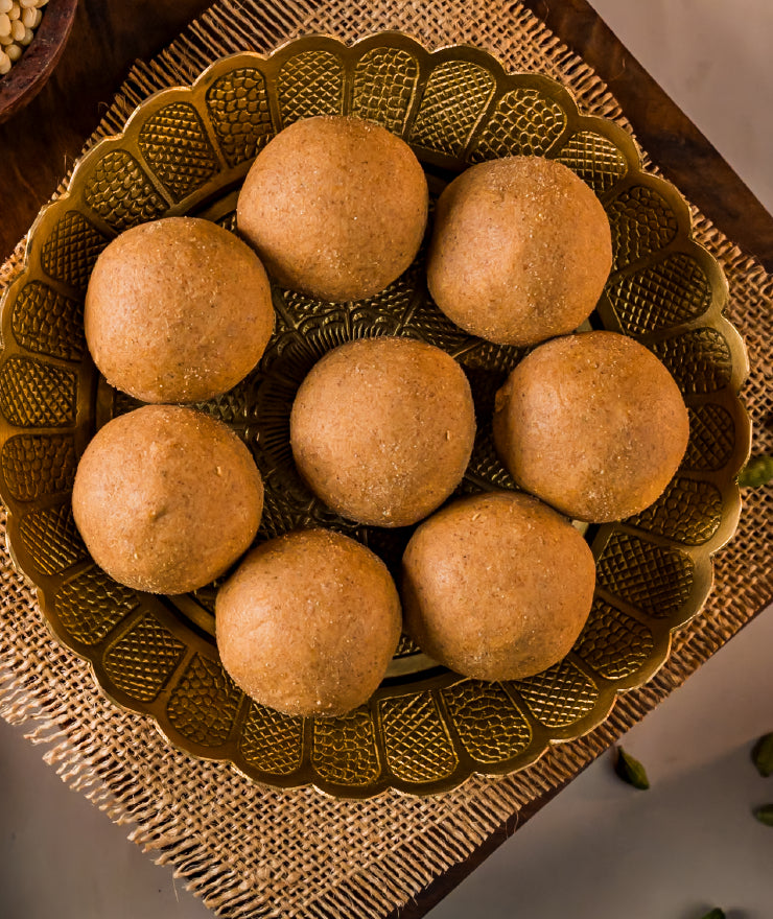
The distance from the camera to the round laddu ball near (309,623) is 29.5 cm.
The distance from the camera to pixel (605,690) is 32.8 cm.
The distance from the camera to pixel (760,309) is 35.8 cm.
The distance from the camera to pixel (601,136) is 32.8 cm.
